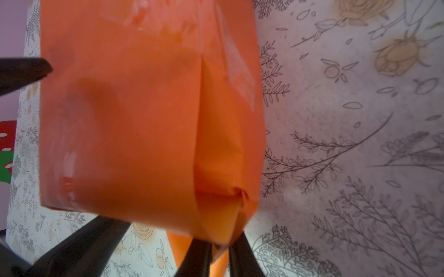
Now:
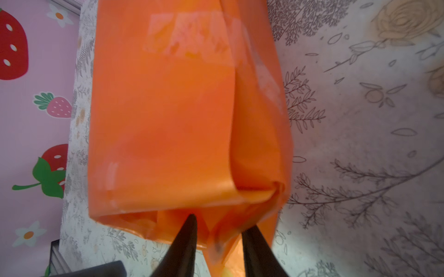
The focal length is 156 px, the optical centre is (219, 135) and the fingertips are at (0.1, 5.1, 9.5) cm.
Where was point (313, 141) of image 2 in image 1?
[277, 114]
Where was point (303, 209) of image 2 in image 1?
[263, 179]
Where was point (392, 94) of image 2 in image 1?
[347, 70]
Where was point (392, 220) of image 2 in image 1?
[337, 184]
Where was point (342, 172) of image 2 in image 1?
[300, 143]
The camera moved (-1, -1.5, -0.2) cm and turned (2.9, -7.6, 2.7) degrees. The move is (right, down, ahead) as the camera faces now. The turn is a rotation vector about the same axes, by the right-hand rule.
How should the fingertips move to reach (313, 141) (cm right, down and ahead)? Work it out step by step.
In image 1: (277, 114)
Lens distortion: small
With the camera's turn undone = (277, 114) rotated by (-2.9, 7.6, -2.7) degrees = (301, 118)
Parallax in y = 118 - 141 = -23 px
Pixels from centre = 118 - 135 = -17 px
Depth = (focal length * move down - pixels from centre * move ahead) / parallax = (156 * (-1.5) - (-17) * (-0.2)) / (-23) = (-234 - 3.4) / (-23) = -237.4 / (-23) = 10.3 cm
Right of the camera = (x - centre x) * depth / focal length = (313 - 219) * 10.3 / 156 = 6.2 cm
Down from the camera = (y - centre y) * depth / focal length = (141 - 135) * 10.3 / 156 = 0.4 cm
Offset = (right, down, depth) - fingertips = (6.2, 0.4, 10.3) - (0.1, 5.1, 9.5) = (6.1, -4.7, 0.8) cm
Is that point where the fingertips would close? no
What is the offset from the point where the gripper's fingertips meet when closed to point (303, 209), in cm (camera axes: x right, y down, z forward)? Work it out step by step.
In image 1: (263, 179)
Lens distortion: small
With the camera's turn undone = (263, 179) rotated by (-2.9, 7.6, -2.7) degrees = (290, 187)
Parallax in y = 187 - 209 = -22 px
Pixels from centre = 187 - 135 = 52 px
Depth = (focal length * move down - pixels from centre * move ahead) / parallax = (156 * (-1.5) - 52 * (-0.2)) / (-22) = (-234 - (-10.4)) / (-22) = -223.6 / (-22) = 10.2 cm
Right of the camera ≈ 5.5 cm
Down from the camera ≈ 4.5 cm
Offset = (right, down, depth) - fingertips = (5.5, 4.5, 10.2) - (0.1, 5.1, 9.5) = (5.4, -0.6, 0.7) cm
Is that point where the fingertips would close? no
